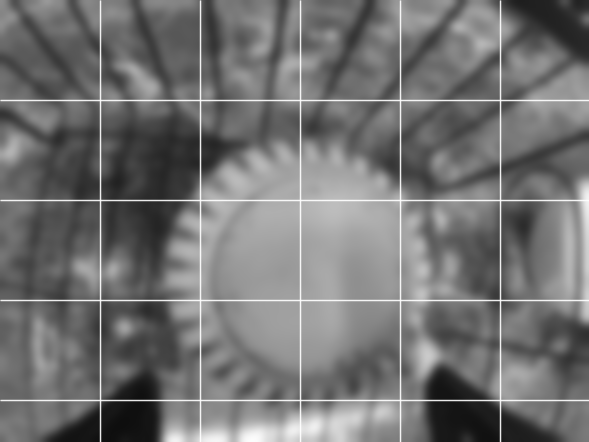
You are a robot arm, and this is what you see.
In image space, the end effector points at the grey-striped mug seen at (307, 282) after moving up.
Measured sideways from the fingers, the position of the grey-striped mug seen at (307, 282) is 0.3cm right.
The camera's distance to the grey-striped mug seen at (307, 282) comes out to 8.3cm.
